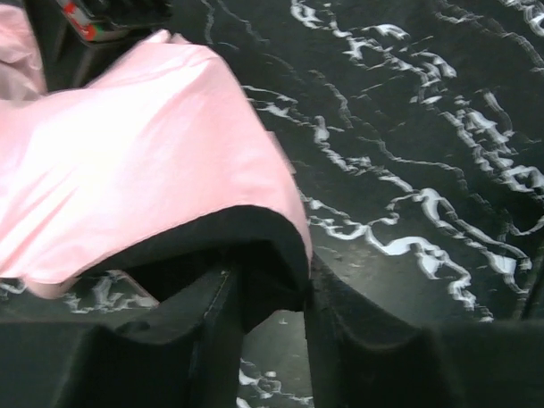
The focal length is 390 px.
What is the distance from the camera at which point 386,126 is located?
1.015 feet

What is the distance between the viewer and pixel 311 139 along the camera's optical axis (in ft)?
0.983

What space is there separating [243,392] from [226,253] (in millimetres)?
158

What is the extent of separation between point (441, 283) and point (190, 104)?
0.730ft

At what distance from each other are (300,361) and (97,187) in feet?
0.580

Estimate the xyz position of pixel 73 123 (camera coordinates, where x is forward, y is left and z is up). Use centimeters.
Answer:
(18.3, 9.3, 3.8)

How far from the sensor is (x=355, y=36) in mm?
325

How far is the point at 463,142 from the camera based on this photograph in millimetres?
314

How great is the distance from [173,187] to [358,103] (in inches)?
7.87

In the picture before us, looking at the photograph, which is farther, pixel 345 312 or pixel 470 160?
pixel 470 160

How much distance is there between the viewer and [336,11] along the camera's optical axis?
1.078ft

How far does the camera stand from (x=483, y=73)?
332 mm

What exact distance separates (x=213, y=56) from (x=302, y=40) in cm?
14.8

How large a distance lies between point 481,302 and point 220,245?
0.798 feet

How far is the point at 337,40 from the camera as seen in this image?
322 millimetres

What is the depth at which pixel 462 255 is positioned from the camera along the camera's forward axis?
0.959ft

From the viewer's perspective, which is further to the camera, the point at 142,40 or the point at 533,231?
the point at 533,231

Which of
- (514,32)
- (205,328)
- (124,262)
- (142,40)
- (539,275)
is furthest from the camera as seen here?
(514,32)

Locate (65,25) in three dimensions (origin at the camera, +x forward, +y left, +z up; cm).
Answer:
(22.3, 11.8, 10.2)

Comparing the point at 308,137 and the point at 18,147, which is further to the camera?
the point at 308,137

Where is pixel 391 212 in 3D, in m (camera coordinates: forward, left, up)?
(0.294, -0.092, -0.007)

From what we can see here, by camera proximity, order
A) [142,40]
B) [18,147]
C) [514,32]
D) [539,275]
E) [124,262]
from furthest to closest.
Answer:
[514,32] > [539,275] > [142,40] > [18,147] > [124,262]

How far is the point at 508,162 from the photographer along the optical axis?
31.5cm
